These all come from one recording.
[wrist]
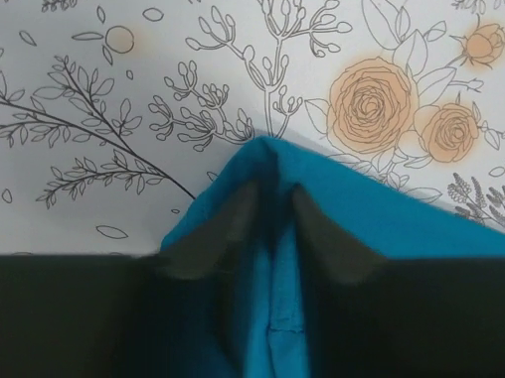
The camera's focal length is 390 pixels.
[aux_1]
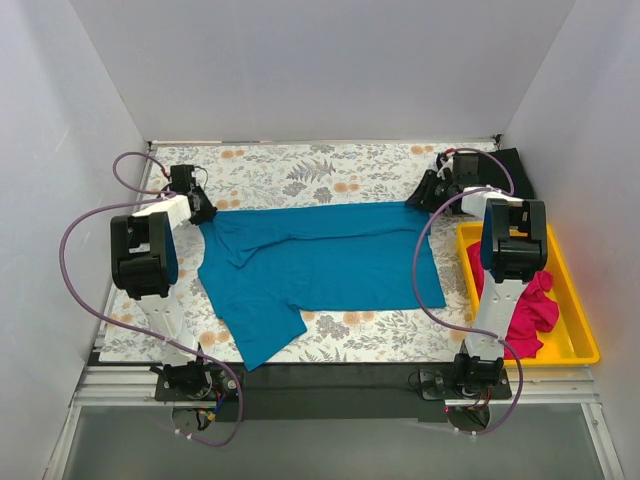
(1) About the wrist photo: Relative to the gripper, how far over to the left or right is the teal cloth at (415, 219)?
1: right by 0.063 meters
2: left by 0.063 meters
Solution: 1
